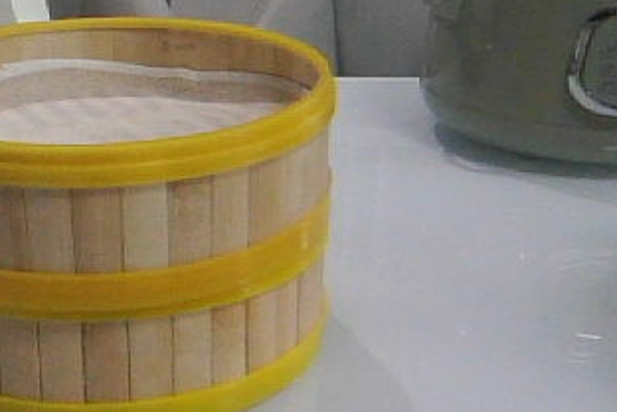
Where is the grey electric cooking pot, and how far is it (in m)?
(604, 30), 0.633 m
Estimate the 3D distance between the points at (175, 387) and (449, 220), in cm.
30.1
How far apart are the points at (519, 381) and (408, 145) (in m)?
0.354
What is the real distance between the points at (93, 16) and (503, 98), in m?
0.505
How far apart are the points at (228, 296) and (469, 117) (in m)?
0.390
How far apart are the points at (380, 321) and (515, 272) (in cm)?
10.7
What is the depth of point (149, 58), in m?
0.548
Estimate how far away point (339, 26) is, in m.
1.083
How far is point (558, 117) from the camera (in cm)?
66.4
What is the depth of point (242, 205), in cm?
37.8
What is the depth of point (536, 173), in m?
0.706
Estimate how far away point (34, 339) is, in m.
0.386
